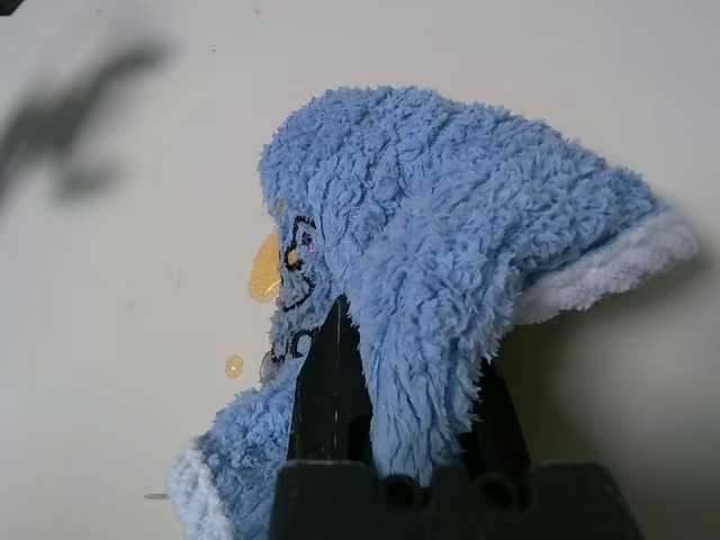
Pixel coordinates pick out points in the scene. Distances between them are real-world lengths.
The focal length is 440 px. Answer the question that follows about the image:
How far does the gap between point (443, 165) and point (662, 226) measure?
0.048 metres

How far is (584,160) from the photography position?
96 mm

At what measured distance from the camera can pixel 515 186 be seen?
0.092 metres

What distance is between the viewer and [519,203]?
90 millimetres

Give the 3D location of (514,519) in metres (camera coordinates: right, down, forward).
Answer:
(0.021, 0.033, 0.058)

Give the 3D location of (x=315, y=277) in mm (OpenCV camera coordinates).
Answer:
(-10, 2, 116)

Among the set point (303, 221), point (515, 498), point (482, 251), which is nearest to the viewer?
point (515, 498)

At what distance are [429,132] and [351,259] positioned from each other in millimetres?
37

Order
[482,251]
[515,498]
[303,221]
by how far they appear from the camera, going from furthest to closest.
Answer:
[303,221] > [482,251] > [515,498]

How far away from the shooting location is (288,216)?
122 mm

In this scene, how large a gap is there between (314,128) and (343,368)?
0.068 m

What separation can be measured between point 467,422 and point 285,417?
4.4cm

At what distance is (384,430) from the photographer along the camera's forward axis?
0.075 meters

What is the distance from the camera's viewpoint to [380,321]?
3.25 inches

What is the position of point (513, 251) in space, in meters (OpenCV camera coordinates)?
(0.031, -0.004, 0.087)

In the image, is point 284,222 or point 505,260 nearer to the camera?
point 505,260

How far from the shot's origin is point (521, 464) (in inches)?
2.89

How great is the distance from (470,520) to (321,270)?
0.228 feet

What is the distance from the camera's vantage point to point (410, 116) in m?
0.112

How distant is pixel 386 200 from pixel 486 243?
2.8 cm

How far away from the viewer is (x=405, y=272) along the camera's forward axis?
0.279ft

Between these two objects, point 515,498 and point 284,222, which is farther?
point 284,222
